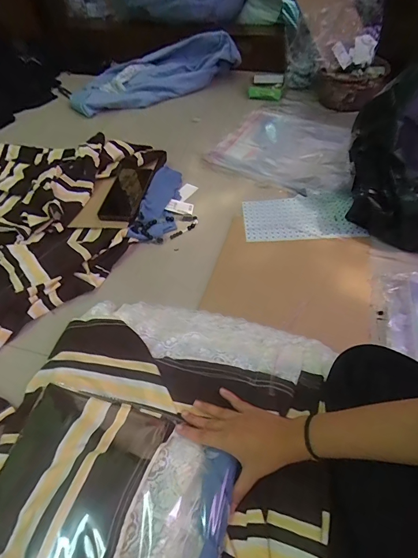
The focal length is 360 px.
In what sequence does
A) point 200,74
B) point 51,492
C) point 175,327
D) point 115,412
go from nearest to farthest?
1. point 51,492
2. point 115,412
3. point 175,327
4. point 200,74

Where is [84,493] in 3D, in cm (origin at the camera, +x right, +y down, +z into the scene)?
(-13.9, 23.9, 40.5)

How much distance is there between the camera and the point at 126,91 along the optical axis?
1.01 meters

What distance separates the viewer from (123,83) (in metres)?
1.01

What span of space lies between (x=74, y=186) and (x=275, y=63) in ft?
2.12

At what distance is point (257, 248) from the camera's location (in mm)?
679

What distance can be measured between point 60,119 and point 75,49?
0.28 meters

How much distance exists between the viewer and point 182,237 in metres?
0.71

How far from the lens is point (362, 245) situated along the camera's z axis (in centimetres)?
67.1

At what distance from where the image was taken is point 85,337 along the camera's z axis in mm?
550

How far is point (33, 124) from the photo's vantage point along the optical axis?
1045 millimetres

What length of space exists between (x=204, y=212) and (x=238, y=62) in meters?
0.52

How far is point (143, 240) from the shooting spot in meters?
0.69

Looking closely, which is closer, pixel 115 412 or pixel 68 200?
pixel 115 412

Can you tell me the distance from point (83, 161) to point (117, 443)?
1.865ft

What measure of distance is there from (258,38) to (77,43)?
58.5 cm

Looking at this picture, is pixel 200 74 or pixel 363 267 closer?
pixel 363 267

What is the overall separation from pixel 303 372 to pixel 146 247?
36.7 cm

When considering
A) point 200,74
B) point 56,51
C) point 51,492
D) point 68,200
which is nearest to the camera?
point 51,492

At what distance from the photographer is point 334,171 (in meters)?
0.79

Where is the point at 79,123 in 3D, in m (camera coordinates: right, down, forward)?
(-0.368, -0.442, 1.035)

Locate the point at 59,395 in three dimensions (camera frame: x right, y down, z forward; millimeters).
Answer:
(-199, 154, 482)

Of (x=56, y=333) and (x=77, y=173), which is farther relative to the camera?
(x=77, y=173)
